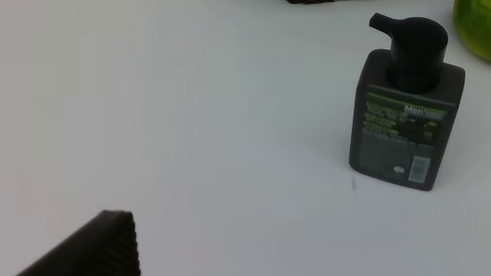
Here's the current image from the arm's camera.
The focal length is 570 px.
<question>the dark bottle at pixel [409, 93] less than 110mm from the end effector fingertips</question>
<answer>No</answer>
